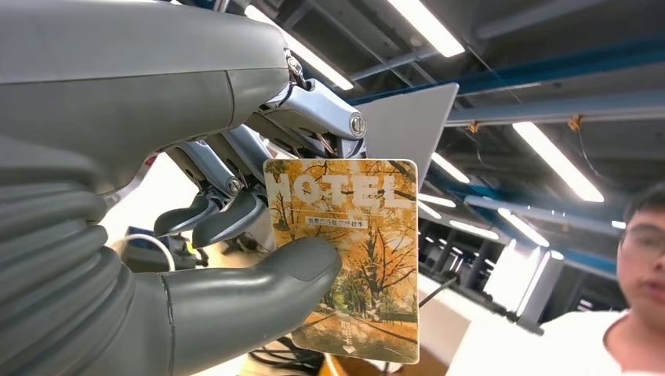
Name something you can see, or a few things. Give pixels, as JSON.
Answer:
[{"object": "room key", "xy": [353, 258]}]

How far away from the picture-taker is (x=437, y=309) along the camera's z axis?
383mm
